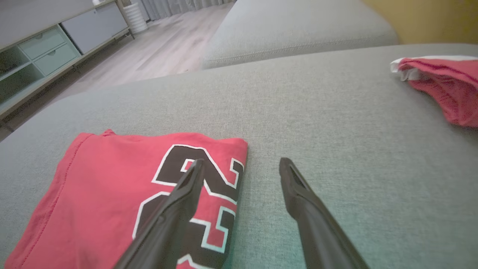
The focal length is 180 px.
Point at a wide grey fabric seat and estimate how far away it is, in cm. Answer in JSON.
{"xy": [269, 29], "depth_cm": 51.9}
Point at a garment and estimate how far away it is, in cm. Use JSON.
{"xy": [120, 171], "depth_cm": 16.0}
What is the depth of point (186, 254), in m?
0.115
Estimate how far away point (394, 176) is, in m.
0.149
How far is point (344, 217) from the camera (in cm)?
13.8
